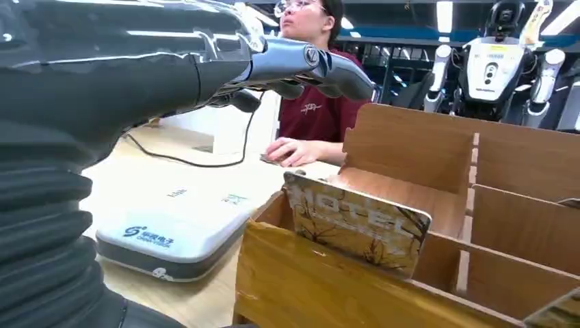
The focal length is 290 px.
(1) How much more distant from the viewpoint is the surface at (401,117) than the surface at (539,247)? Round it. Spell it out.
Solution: nine centimetres
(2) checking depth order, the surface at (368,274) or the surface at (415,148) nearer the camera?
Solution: the surface at (368,274)
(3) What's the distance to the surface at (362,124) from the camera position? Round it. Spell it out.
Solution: twenty-six centimetres
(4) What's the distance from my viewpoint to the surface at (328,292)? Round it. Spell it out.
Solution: thirteen centimetres
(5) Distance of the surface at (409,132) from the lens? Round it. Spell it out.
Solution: twenty-five centimetres
